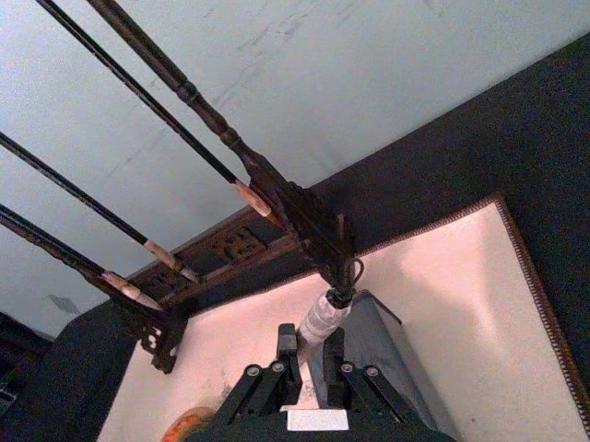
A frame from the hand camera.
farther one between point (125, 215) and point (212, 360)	point (125, 215)
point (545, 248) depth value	0.229 m
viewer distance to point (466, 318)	0.233 m
